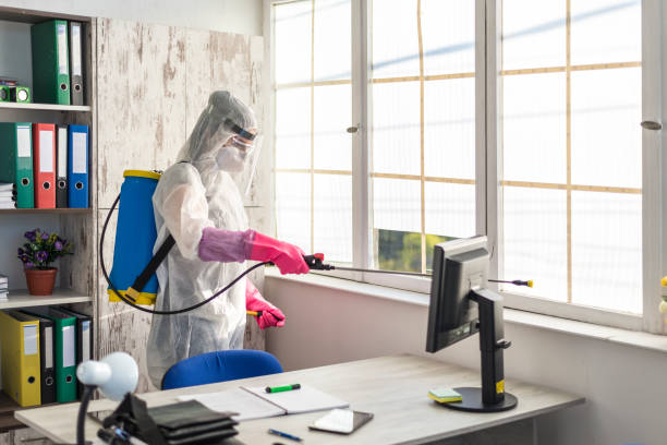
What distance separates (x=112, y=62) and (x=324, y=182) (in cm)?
112

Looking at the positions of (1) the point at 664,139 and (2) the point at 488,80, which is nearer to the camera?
(1) the point at 664,139

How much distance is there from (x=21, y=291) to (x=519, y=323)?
2169mm

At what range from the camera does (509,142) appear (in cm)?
284

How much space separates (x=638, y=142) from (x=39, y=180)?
2317 mm

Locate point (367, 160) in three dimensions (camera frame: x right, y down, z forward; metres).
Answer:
(0.16, -0.28, 3.47)

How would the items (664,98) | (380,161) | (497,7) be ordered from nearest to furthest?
1. (664,98)
2. (497,7)
3. (380,161)

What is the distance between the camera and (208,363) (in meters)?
2.57

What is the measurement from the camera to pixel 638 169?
2.43 metres

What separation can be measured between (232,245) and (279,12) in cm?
182

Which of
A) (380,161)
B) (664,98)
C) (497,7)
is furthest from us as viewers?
(380,161)

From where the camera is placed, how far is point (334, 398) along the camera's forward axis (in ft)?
7.50

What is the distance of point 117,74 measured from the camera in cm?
333

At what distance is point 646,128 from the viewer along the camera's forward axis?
237cm

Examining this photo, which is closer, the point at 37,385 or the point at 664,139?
the point at 664,139

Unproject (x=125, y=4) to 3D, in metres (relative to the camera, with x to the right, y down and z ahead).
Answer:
(-0.99, -1.04, 3.64)

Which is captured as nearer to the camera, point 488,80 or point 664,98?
point 664,98

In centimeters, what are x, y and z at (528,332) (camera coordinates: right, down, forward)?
(67, 38, 261)

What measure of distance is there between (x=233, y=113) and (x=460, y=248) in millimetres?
1006

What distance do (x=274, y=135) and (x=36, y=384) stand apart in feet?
5.51

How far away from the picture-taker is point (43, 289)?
3.28 metres

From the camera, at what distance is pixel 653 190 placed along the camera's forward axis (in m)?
2.37

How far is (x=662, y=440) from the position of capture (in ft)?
7.38
